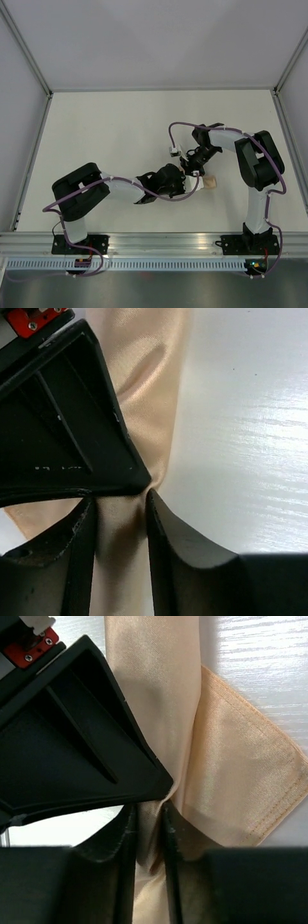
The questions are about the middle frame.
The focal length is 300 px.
The gap between the jaw tips and the roll at pixel 141,362 is about 68 mm.
